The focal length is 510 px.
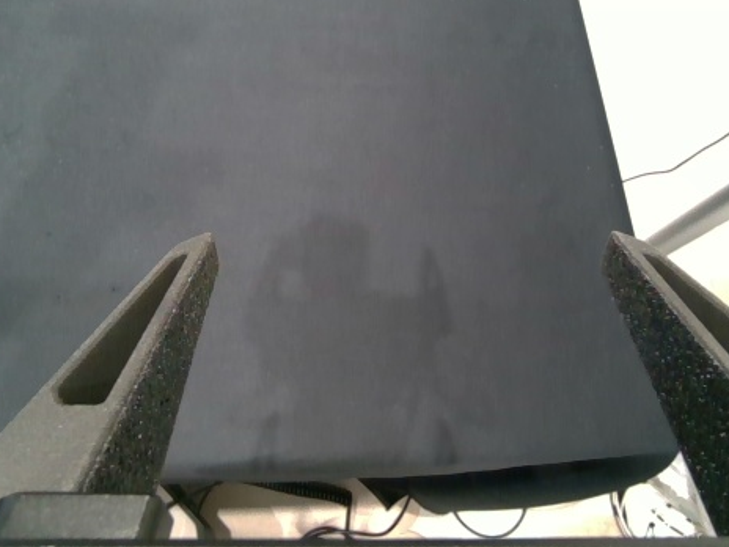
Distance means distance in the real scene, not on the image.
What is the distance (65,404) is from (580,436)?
315 mm

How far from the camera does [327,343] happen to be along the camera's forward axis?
32.4cm

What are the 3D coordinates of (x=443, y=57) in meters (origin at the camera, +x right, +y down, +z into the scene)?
(0.065, -0.177, 0.416)

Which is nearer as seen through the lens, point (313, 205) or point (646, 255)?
point (646, 255)

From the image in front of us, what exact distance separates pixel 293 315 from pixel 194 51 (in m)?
0.23

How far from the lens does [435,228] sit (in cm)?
36.1

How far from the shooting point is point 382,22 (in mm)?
422

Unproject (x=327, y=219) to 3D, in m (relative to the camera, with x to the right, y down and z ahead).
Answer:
(-0.026, -0.038, 0.354)

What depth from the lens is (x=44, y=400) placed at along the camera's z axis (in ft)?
0.26

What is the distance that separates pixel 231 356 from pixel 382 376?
9.4 centimetres

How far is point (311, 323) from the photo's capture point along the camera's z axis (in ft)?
1.07

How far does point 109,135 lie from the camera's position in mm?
358

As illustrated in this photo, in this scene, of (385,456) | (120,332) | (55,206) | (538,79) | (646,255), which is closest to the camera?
(120,332)

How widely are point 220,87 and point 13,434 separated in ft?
1.17

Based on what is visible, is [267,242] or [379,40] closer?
[267,242]

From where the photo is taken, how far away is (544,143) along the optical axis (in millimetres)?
396

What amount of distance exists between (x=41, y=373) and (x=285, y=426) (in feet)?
0.48

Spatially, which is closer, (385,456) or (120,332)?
(120,332)

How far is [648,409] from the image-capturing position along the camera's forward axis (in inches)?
13.11

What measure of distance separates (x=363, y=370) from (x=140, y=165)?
8.18 inches

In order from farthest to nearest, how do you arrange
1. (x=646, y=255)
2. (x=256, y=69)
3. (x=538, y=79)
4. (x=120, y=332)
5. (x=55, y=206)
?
(x=538, y=79)
(x=256, y=69)
(x=55, y=206)
(x=646, y=255)
(x=120, y=332)

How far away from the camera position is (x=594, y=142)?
40.2cm

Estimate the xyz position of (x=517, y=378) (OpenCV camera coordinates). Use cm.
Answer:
(9.9, 6.8, 33.0)
